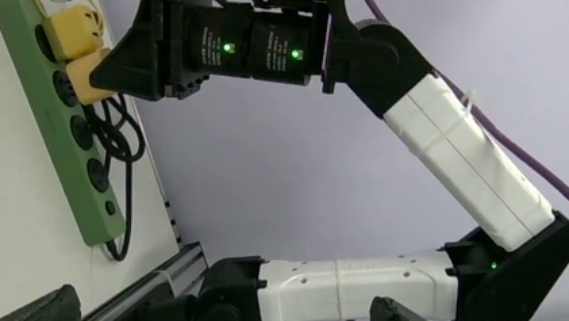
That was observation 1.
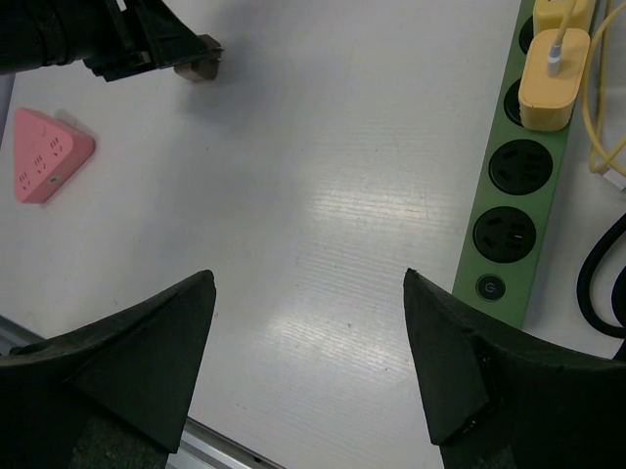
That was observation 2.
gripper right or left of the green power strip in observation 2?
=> Left.
